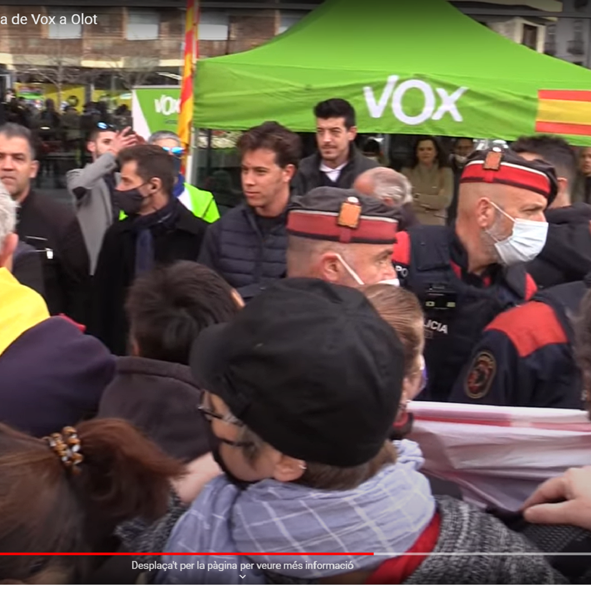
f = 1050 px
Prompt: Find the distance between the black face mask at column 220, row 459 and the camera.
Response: 1.35 m

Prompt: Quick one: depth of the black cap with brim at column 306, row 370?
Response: 1.20 m

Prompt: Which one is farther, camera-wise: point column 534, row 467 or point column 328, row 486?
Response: point column 534, row 467

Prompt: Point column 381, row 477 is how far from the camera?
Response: 1.30 m

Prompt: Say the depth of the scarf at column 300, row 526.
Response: 1.28 m

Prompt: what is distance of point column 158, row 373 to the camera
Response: 1.62 m

